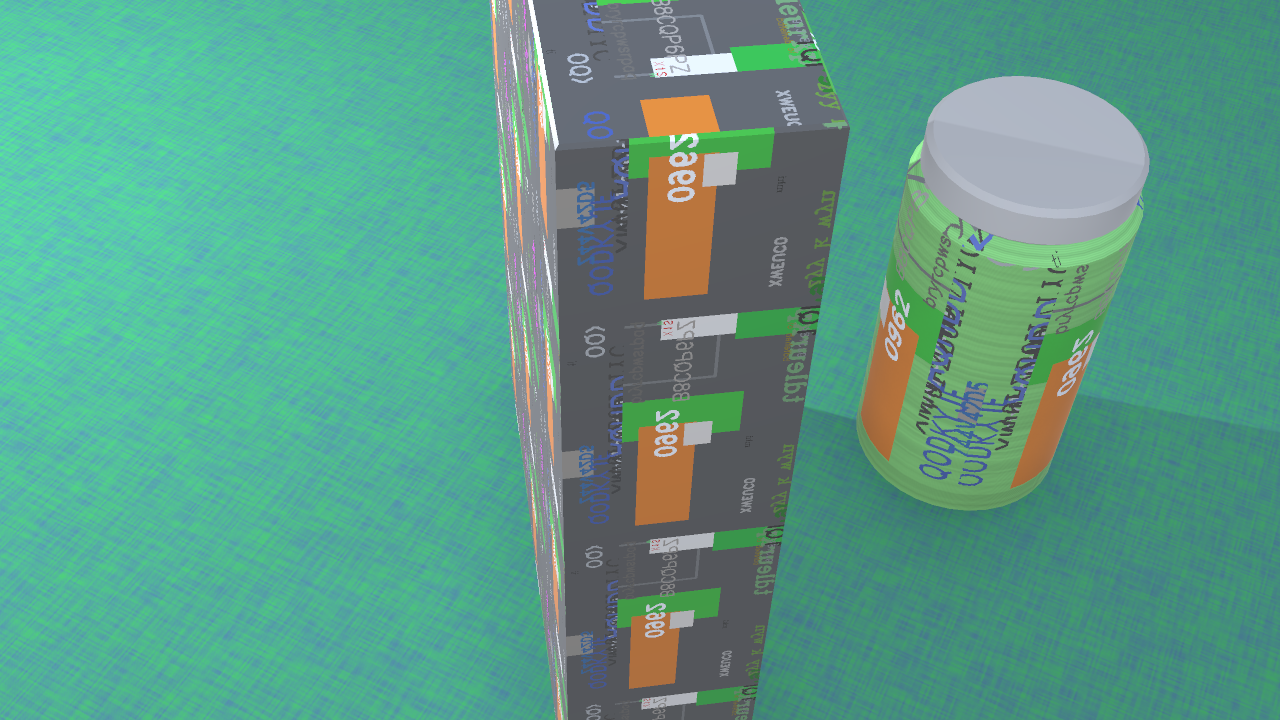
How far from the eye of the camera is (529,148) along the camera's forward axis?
33.5cm

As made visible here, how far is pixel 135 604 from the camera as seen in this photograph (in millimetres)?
522

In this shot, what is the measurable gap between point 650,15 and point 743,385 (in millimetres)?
81

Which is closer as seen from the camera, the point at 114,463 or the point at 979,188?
the point at 979,188

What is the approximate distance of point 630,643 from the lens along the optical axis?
1.274 feet

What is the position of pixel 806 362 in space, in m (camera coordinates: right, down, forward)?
(0.036, 0.001, 0.315)

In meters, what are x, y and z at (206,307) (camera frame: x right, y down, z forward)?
(-0.184, -0.022, 0.622)

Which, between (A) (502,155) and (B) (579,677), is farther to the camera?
(A) (502,155)

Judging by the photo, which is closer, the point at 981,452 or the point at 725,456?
the point at 725,456

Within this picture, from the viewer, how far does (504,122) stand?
445mm

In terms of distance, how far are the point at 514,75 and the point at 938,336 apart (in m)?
0.195

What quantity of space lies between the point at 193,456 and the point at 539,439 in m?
0.208

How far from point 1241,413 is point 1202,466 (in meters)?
0.036

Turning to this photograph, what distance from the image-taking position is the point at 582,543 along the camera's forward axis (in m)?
0.351

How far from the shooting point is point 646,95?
10.70 inches

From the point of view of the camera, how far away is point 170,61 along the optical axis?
29.05 inches

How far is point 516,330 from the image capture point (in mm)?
507
